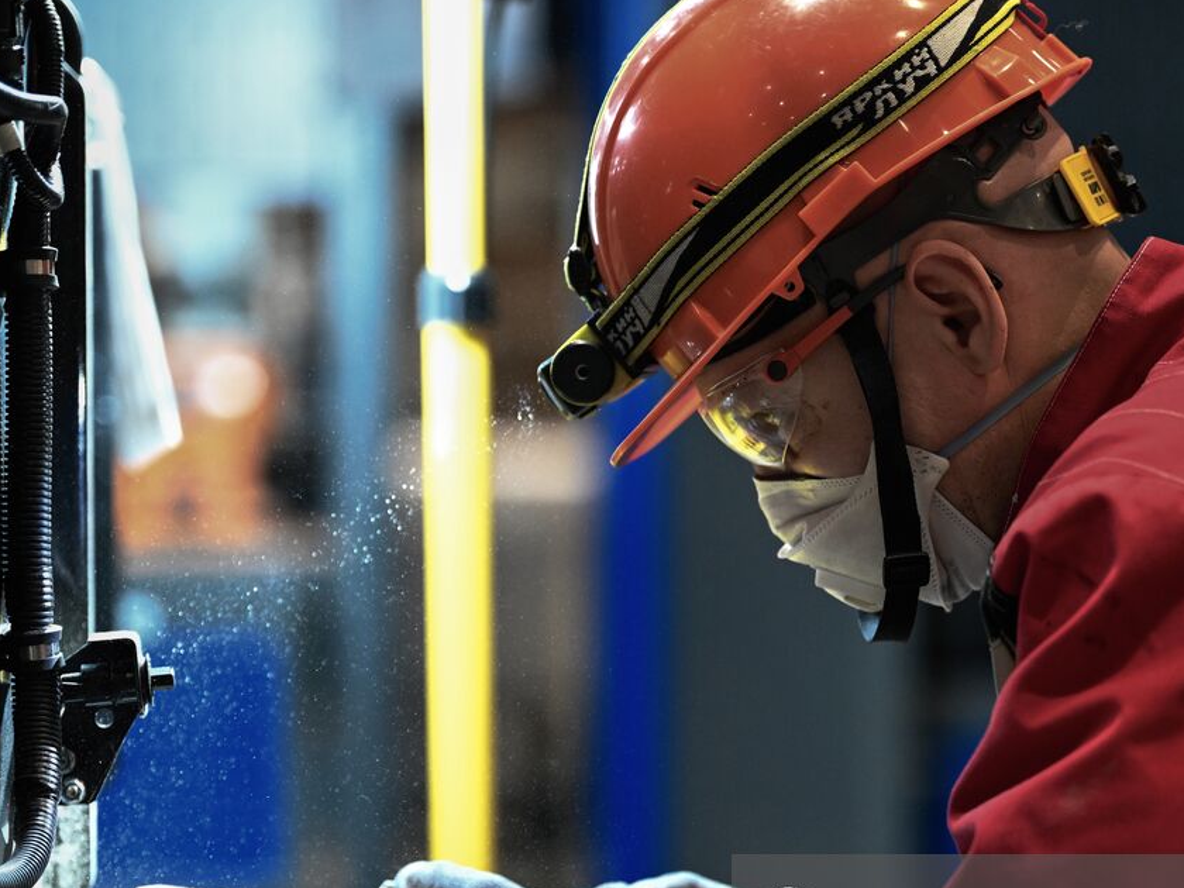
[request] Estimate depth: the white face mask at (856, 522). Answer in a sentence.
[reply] The white face mask at (856, 522) appears at a camera distance of 116.9 centimeters.
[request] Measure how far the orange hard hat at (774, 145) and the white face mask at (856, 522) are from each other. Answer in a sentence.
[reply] As the crow flies, the orange hard hat at (774, 145) to the white face mask at (856, 522) is 17.3 centimeters.
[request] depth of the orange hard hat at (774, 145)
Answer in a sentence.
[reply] The orange hard hat at (774, 145) sits 112.9 centimeters from the camera.
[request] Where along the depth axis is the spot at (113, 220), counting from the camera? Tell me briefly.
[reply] The spot at (113, 220) is at a depth of 131.4 centimeters.
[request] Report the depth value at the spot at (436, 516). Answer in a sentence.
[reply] Relative to the camera, the spot at (436, 516) sits at a depth of 138.2 centimeters.
